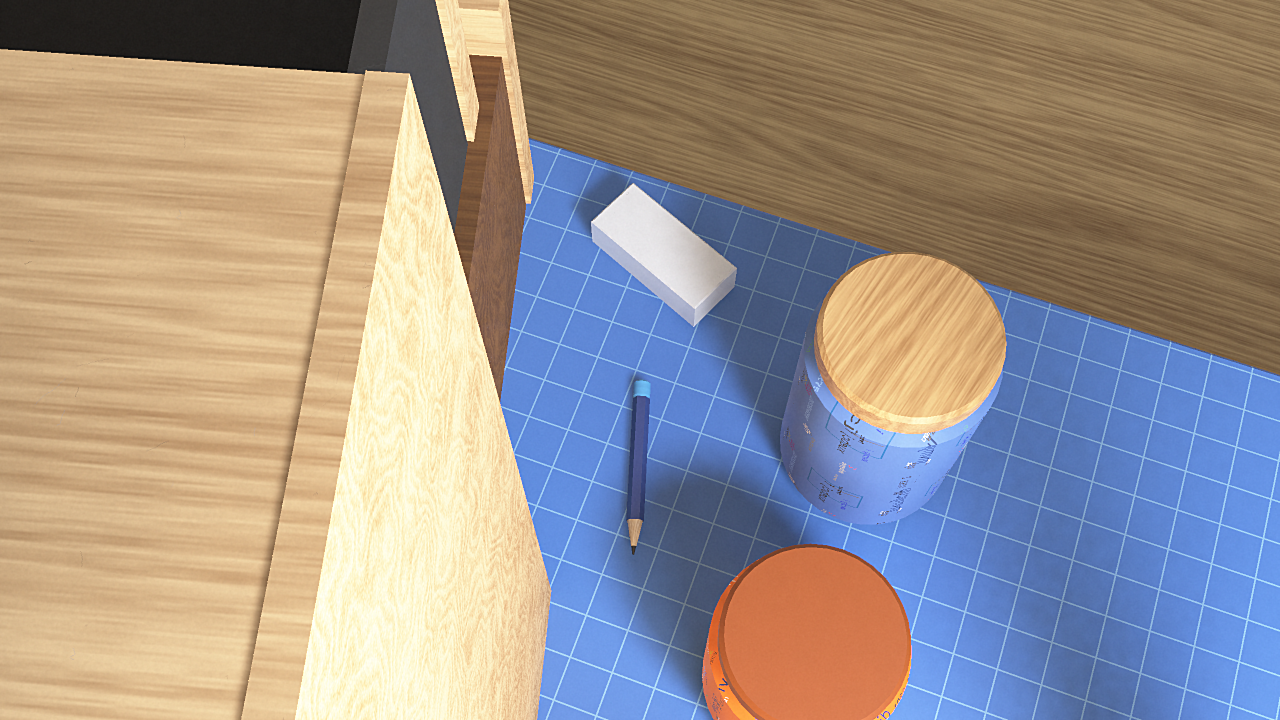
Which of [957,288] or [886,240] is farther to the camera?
[886,240]

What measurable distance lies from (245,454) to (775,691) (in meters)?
0.339

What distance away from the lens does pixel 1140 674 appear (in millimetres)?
621

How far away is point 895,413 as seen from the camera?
1.725 feet

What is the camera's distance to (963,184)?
1570 millimetres

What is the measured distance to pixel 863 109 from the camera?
5.278ft

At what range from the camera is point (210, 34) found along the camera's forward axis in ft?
1.157

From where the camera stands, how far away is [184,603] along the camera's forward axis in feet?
0.717

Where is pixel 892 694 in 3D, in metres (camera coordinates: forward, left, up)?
(0.526, -0.096, -0.128)

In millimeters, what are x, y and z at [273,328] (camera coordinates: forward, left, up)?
(237, 63, 5)

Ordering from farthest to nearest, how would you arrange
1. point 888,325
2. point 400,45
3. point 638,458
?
1. point 638,458
2. point 888,325
3. point 400,45

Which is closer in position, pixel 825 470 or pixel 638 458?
pixel 825 470

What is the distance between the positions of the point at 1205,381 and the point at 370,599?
53.2 cm

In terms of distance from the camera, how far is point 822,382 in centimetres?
54.9

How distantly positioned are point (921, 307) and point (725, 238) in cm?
18.3

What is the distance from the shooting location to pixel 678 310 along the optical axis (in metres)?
0.687
